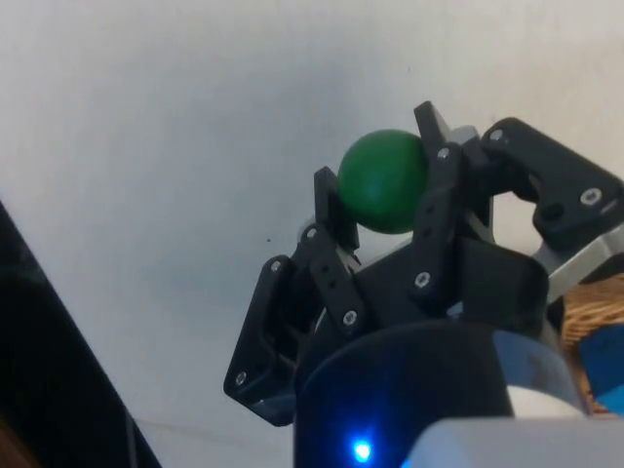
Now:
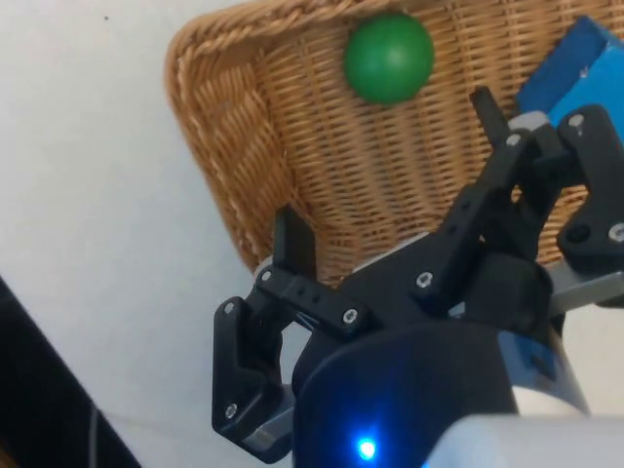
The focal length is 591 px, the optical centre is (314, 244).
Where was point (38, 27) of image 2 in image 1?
[207, 238]
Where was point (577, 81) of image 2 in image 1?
out of view
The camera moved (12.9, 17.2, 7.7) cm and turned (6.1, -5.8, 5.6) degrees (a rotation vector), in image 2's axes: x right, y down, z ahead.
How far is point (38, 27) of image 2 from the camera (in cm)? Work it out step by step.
In image 1: (207, 238)
Lens distortion: small
Corrected for the turn = (207, 238) rotated by (-6.1, 5.8, -5.6) degrees = (270, 308)
Shift in y = 308 - 27 = 281 px
Pixels from centre = 308 - 244 = 64 px
Depth = (focal length × move down - pixels from centre × move ahead) / shift = (591 × 17.2 - 64 × 7.7) / 281 = (10165.2 - 492.8) / 281 = 9672.4 / 281 = 34.4 cm
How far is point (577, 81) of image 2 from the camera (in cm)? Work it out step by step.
In image 1: out of view, so can't triangulate
Depth by eye ≈ 26.1 cm
